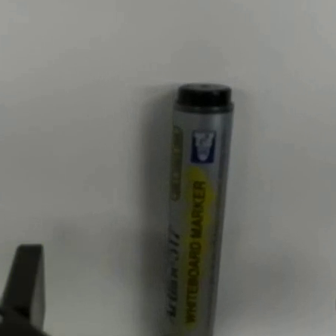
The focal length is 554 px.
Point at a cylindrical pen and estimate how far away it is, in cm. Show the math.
Location: (199, 228)
Edges: (167, 234), (221, 236)
Apparent span = sqrt((221 - 167)^2 + (236 - 234)^2) = 54 px
True span: about 1.8 cm
Distance = focal length * true span / apparent span = 554 * 1.8 / 54 = 18.5 cm
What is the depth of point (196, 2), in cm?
17.6
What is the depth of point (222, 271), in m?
0.208
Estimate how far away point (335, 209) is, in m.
0.201
